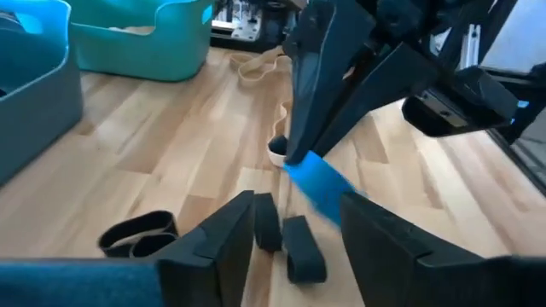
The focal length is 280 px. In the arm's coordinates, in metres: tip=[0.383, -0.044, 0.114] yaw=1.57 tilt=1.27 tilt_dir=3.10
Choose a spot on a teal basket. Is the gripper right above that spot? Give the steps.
Teal basket: pixel (162, 55)
Going straight down, the gripper lands: below the image
Error right in the image: about -0.160 m
Error up in the image: about 0.310 m
Image right, in the arm's axes = (cos(yaw), sin(yaw)) = (cos(1.57), sin(1.57)) = (0.001, 1.000)
Image up, in the arm's axes = (-sin(yaw), cos(yaw)) = (-1.000, 0.001)
Move = error right * image right + error up * image up = -0.160 * (0.001, 1.000) + 0.310 * (-1.000, 0.001) = (-0.310, -0.160) m
New position = tip + move = (0.383, -0.044) + (-0.310, -0.160) = (0.073, -0.204) m
Length of the move = sqrt((-0.310)^2 + (-0.160)^2) = 0.349 m
Lined up (within 0.02 m)? 0.349 >= 0.02, so no
